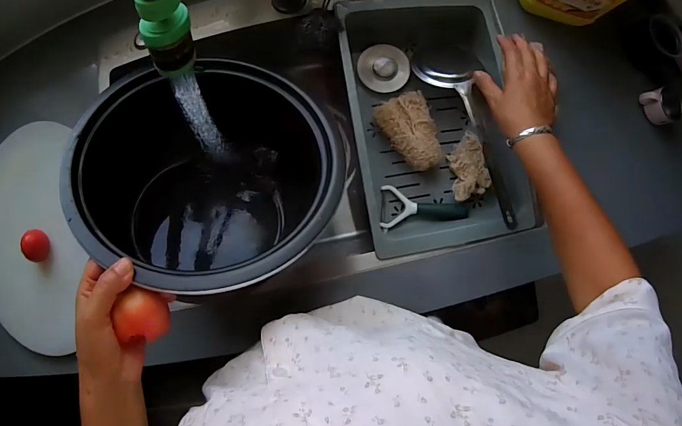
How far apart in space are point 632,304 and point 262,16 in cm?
58.6

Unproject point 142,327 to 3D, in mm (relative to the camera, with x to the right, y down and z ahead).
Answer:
(-165, 91, 283)

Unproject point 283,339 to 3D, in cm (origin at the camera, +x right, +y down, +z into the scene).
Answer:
(-5.2, 11.0, 33.1)

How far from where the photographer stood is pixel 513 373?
25.4 centimetres

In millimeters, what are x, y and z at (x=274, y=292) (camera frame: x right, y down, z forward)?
(-104, 122, 594)

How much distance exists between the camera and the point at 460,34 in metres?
0.677

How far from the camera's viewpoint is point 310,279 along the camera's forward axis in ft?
2.032

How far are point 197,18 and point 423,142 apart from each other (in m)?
0.406

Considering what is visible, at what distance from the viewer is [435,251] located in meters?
0.543

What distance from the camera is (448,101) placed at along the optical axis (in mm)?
615

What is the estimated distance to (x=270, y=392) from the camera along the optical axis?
0.275 metres

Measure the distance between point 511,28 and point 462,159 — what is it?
0.243m

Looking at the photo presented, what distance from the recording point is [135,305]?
28.6cm

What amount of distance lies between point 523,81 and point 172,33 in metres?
0.375

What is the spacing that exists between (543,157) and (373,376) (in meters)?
0.296

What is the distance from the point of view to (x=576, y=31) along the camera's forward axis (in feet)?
1.852

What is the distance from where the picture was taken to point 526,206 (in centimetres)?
54.5

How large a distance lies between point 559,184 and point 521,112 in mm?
97
